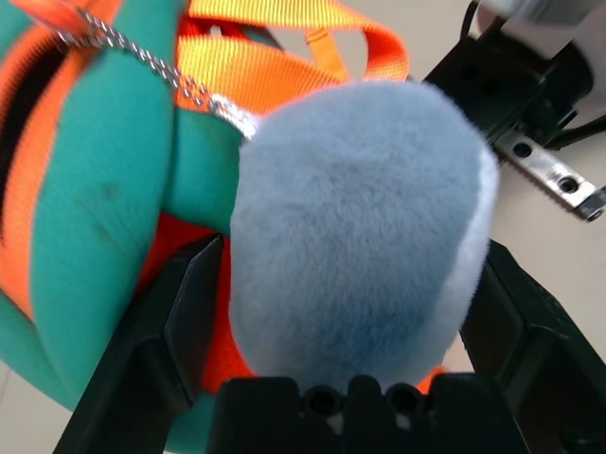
the spot at (73, 434) z distance from camera (inches): 2.4
the spot at (140, 335) depth (inches): 3.0
the spot at (103, 391) camera depth (inches): 2.7
